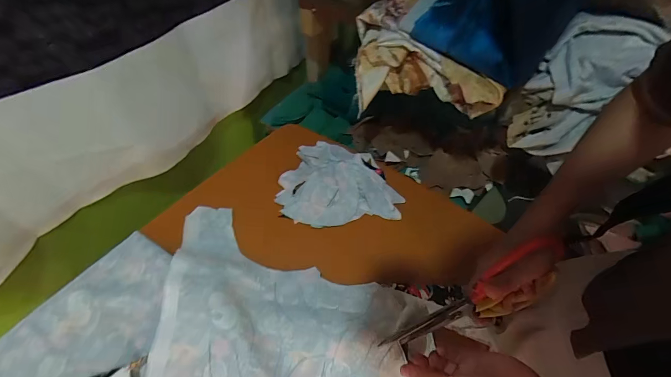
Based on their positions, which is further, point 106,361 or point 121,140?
point 121,140

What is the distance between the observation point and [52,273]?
0.575 metres

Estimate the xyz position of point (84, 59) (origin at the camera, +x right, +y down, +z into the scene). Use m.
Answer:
(-0.344, -0.178, 0.451)

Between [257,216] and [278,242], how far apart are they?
54mm

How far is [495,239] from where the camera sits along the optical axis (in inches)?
19.40

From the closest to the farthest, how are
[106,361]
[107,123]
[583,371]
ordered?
1. [583,371]
2. [106,361]
3. [107,123]

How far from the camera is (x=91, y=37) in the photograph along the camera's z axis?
0.446 metres

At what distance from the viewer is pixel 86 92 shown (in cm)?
46.7

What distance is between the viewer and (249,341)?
0.358m

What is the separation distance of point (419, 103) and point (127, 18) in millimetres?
548

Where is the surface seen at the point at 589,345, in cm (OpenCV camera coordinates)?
(22.9, 14.1, 29.5)

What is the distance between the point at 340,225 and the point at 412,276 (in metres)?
0.138

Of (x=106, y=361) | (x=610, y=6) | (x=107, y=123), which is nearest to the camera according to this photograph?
(x=106, y=361)

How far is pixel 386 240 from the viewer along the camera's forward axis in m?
0.510

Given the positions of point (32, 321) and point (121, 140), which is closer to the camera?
point (32, 321)

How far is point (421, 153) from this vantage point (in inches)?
28.76

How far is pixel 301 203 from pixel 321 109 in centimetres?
33.6

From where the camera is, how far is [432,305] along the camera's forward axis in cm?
42.8

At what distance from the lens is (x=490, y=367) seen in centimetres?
28.6

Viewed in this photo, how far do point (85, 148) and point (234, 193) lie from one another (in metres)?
0.250

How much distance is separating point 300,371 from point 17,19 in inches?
20.39

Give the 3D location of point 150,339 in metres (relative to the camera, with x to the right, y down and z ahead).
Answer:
(-0.215, 0.175, 0.381)

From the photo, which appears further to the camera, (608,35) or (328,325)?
(608,35)
